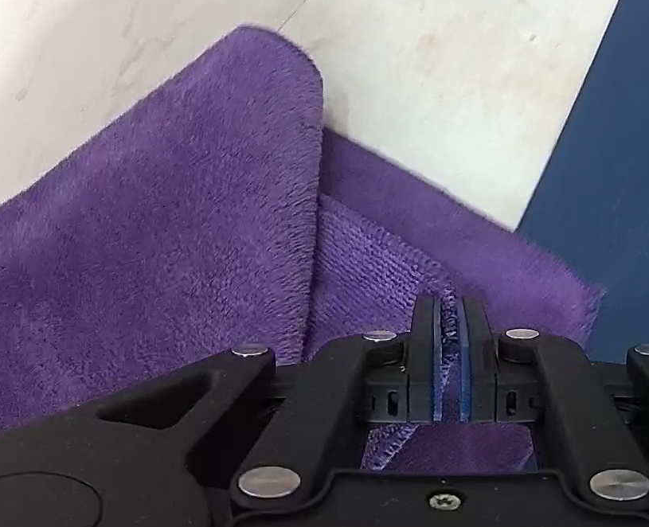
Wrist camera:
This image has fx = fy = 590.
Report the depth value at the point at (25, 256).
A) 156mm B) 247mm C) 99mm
B) 247mm
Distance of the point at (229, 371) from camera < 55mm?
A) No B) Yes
A) No
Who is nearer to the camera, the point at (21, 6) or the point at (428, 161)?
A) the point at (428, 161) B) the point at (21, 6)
A) the point at (428, 161)
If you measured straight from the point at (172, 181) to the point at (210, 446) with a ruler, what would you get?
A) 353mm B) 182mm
B) 182mm
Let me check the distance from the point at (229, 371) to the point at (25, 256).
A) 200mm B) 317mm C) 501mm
A) 200mm
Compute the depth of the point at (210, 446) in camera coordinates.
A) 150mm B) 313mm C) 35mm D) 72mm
D) 72mm
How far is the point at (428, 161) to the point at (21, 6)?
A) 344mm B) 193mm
A) 344mm
